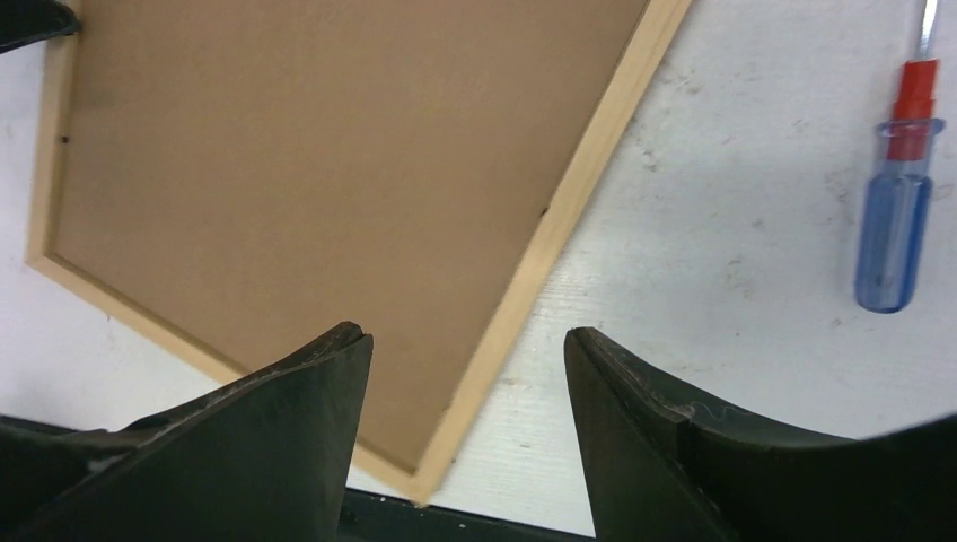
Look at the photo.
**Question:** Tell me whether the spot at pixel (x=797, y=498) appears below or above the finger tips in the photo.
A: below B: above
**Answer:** A: below

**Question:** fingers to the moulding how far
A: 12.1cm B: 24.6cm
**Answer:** A: 12.1cm

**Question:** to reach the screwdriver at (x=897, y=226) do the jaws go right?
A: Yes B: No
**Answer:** A: Yes

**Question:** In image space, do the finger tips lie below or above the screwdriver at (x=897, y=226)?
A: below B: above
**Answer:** A: below

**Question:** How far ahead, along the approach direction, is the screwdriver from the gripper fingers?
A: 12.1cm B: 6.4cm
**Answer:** B: 6.4cm

